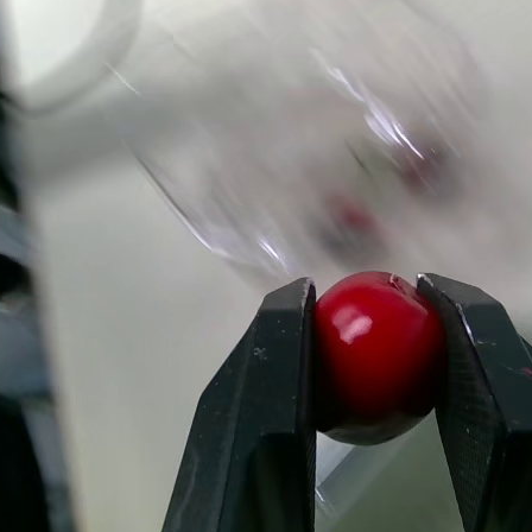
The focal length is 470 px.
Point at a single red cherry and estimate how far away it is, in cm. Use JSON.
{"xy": [379, 354], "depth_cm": 7.4}
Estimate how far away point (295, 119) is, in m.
0.30
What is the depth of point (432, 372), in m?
0.08
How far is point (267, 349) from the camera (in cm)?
6.9
